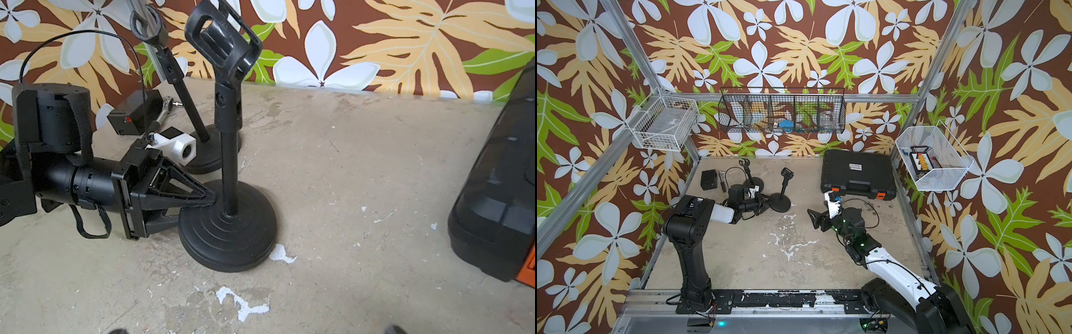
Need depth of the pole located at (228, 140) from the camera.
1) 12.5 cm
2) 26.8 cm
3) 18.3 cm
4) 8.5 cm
2)

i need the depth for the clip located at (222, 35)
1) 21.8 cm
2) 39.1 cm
1)

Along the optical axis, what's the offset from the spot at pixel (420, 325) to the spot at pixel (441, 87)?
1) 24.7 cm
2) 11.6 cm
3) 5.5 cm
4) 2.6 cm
1)

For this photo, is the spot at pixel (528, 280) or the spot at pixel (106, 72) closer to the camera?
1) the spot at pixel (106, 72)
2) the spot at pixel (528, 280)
2)

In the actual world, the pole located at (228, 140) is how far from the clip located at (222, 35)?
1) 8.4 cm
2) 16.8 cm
1)

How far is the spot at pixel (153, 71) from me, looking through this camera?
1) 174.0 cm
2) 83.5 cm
2)

